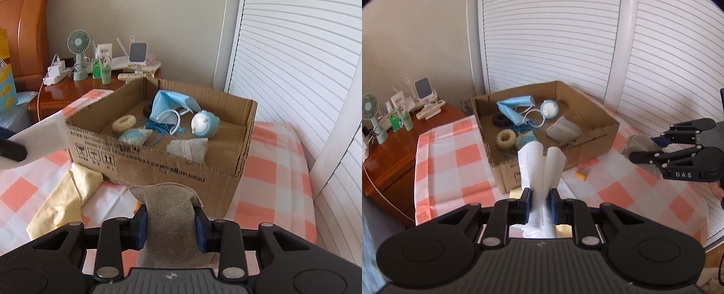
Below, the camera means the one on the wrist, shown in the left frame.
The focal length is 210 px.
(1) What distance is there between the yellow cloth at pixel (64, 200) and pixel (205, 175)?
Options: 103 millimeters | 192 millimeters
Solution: 192 millimeters
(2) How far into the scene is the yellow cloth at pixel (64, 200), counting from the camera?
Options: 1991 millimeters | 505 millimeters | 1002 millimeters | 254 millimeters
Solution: 254 millimeters
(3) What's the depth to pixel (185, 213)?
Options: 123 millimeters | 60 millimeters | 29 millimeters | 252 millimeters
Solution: 123 millimeters
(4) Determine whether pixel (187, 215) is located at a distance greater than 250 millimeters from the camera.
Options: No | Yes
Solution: No
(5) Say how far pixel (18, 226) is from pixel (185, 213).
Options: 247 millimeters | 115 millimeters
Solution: 247 millimeters
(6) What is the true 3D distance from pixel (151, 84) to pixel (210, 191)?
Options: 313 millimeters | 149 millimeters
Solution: 313 millimeters
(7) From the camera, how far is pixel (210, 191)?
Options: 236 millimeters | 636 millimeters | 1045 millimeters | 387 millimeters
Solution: 236 millimeters
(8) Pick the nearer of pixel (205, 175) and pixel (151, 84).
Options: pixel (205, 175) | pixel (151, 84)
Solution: pixel (205, 175)
